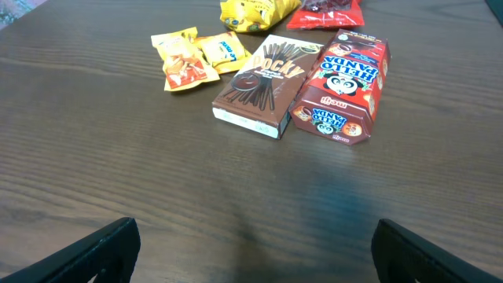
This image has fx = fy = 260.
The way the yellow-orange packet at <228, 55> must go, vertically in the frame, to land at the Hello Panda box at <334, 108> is down.
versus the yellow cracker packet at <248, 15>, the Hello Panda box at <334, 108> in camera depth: closer
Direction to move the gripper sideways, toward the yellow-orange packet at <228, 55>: left.
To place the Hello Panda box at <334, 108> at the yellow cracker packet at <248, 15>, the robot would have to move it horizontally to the left in the image.
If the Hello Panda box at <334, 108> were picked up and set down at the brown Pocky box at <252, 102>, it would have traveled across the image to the left.
